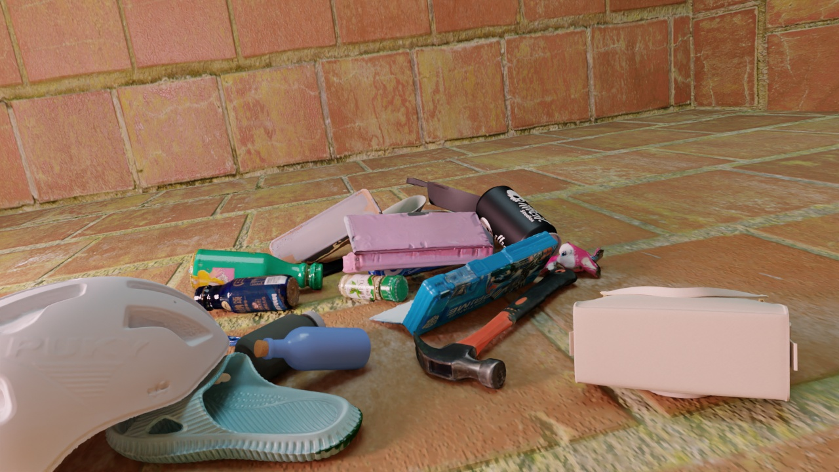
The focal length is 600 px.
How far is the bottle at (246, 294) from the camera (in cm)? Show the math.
Edges: (193, 298), (299, 292)
Physical size ≈ 16.5 cm
Size in pixels = √((299 - 193)² + (298 - 292)²) = 106 px
Distance from the camera = focal length · physical size / size in pixels = 600 · 16.5 / 106 = 93.4 cm
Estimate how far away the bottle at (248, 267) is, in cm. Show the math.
Edges: (190, 268), (322, 270)
Physical size ≈ 21.9 cm
Size in pixels = √((322 - 190)² + (270 - 268)²) = 132 px
Distance from the camera = focal length · physical size / size in pixels = 600 · 21.9 / 132 = 99.5 cm
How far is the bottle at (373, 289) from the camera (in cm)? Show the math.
Edges: (338, 286), (408, 288)
Physical size ≈ 10.8 cm
Size in pixels = √((408 - 338)² + (288 - 286)²) = 70 px
Distance from the camera = focal length · physical size / size in pixels = 600 · 10.8 / 70 = 92.6 cm
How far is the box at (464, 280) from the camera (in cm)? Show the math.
Edges: (374, 319), (556, 235)
Physical size ≈ 28.2 cm
Size in pixels = √((556 - 374)² + (319 - 235)²) = 200 px
Distance from the camera = focal length · physical size / size in pixels = 600 · 28.2 / 200 = 84.6 cm
